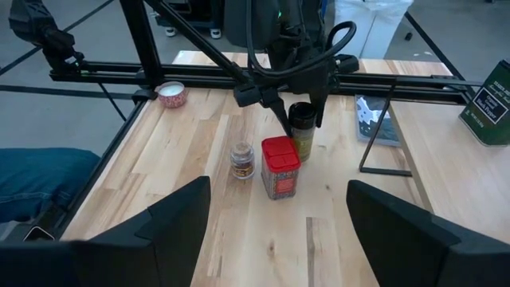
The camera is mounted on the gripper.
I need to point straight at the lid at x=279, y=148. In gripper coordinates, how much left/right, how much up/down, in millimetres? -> Right 23mm, down 85mm.
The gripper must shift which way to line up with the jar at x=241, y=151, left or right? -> Left.
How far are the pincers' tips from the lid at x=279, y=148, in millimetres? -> 281mm.
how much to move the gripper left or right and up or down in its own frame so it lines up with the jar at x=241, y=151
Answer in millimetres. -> Left 34mm, down 100mm.
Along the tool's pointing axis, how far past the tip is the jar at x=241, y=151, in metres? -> 0.290m.
